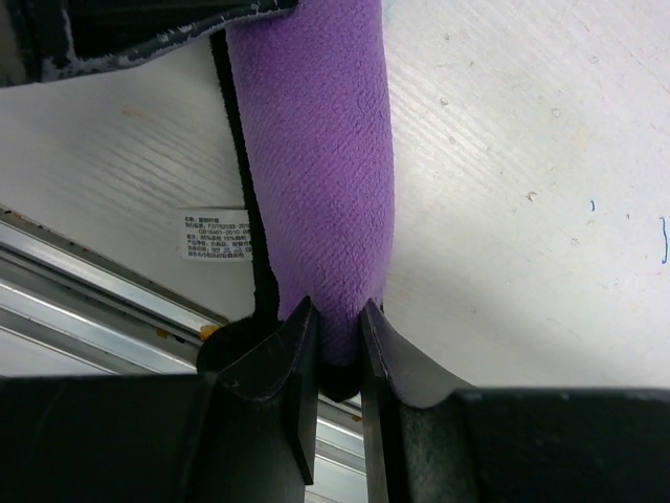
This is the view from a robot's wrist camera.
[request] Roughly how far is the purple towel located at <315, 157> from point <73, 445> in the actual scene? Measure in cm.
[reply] It comes to 10.2 cm.
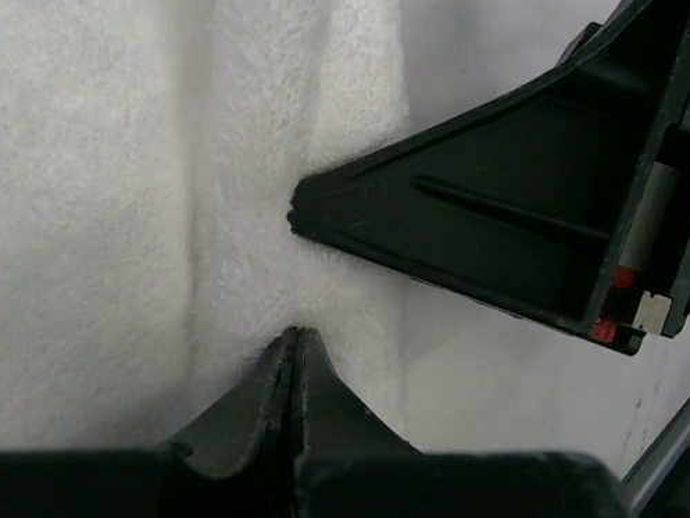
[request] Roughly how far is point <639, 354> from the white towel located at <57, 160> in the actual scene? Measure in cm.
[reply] It comes to 33.1 cm.
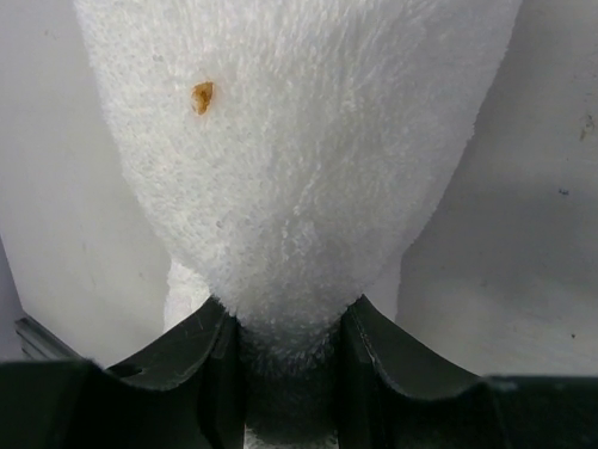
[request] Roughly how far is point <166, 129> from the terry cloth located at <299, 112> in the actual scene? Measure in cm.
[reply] It comes to 2.8 cm.
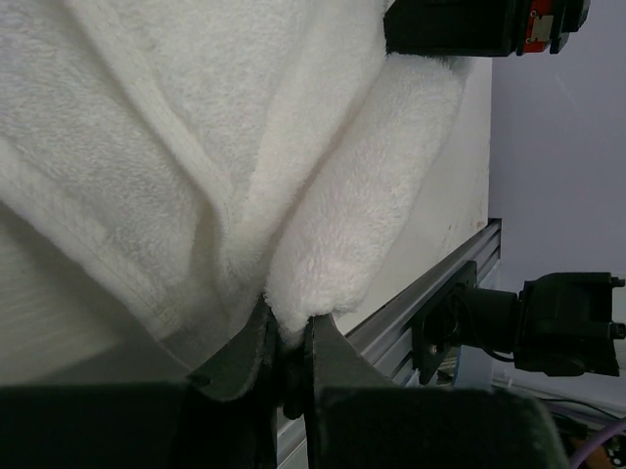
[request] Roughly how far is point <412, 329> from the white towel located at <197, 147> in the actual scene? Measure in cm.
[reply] It comes to 27.0 cm.
